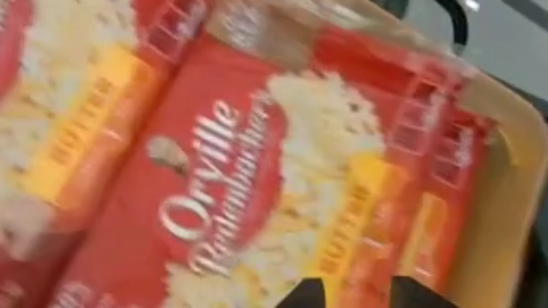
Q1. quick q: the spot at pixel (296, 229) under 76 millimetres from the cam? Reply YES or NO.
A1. NO

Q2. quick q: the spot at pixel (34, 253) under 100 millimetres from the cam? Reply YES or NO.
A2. NO

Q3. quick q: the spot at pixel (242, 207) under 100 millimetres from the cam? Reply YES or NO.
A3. NO

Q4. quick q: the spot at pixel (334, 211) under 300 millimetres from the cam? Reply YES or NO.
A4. YES

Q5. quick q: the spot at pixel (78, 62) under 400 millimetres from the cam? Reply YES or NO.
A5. YES

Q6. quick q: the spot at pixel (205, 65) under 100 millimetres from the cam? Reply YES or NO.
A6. NO

